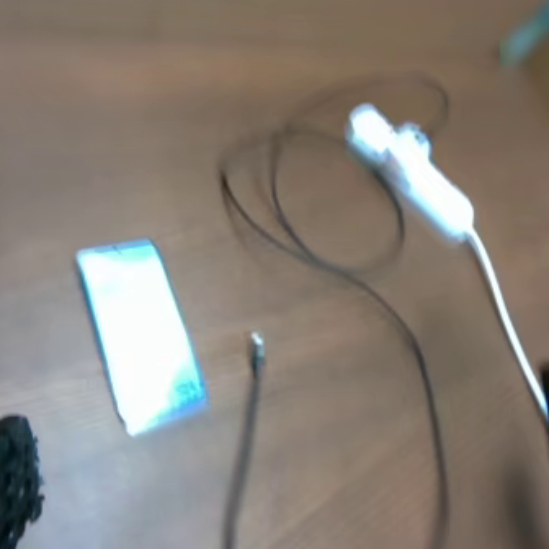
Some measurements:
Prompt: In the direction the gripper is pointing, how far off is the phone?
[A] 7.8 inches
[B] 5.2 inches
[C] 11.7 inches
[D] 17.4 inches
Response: [C] 11.7 inches

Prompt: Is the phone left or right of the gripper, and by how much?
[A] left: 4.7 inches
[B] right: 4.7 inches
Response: [A] left: 4.7 inches

